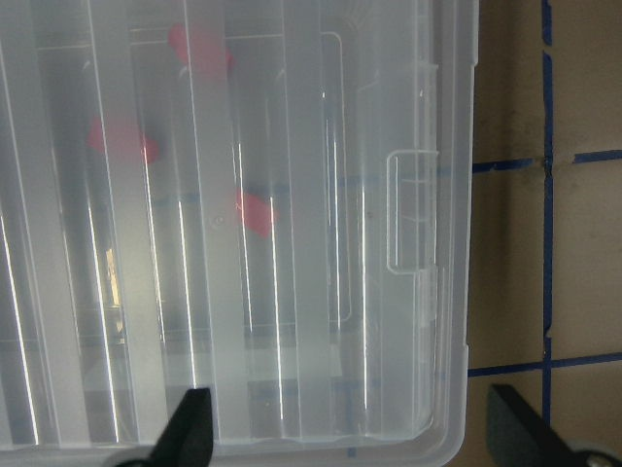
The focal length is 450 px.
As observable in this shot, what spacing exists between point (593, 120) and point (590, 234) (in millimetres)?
126

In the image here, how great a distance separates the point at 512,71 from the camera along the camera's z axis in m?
0.468

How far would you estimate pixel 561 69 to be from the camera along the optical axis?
0.469 metres

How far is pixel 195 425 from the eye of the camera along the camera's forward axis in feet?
0.416

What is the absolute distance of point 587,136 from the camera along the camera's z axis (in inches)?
18.99

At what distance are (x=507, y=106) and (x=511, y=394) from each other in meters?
0.410

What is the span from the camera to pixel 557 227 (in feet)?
1.639

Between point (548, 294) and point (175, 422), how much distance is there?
1.627 ft

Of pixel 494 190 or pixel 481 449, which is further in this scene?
pixel 481 449

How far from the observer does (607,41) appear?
1.525 feet

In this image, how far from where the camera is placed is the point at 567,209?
0.496 metres

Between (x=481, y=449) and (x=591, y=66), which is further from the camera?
(x=481, y=449)

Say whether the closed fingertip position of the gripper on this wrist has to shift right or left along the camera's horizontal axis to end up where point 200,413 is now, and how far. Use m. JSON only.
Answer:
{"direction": "left", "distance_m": 0.045}

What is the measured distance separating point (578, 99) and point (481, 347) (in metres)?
0.293

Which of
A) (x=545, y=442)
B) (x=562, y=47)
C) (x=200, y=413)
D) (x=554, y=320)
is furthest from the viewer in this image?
(x=554, y=320)

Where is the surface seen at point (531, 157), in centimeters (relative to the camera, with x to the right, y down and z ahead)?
(23.1, -7.9, 48.5)

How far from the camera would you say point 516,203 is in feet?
1.619

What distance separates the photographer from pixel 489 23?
0.458 meters

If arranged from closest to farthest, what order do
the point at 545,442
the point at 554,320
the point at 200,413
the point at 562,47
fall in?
the point at 545,442, the point at 200,413, the point at 562,47, the point at 554,320

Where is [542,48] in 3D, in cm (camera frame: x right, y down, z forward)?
(23.4, -18.9, 46.4)

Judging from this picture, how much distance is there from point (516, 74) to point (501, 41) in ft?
0.122

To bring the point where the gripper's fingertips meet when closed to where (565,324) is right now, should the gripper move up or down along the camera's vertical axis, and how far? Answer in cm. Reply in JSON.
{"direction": "down", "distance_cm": 4.9}

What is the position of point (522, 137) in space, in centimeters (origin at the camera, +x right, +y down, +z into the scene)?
(22.0, -9.9, 48.1)

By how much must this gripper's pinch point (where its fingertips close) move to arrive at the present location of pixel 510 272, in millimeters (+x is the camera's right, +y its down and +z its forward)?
(208, -12, 348)

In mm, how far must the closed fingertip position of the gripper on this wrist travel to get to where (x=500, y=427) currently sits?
51

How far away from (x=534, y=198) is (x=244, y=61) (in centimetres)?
34.1
